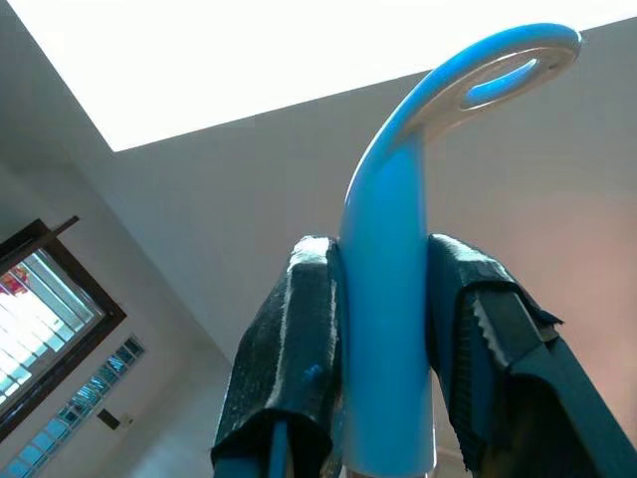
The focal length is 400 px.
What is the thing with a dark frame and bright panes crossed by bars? It is a window.
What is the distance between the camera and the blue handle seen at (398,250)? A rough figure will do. About 3 inches
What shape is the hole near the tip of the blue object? A long, narrow oval
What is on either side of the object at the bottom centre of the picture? Those are the dark fingers of your gripper.
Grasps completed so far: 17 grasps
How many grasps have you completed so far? 17 grasps
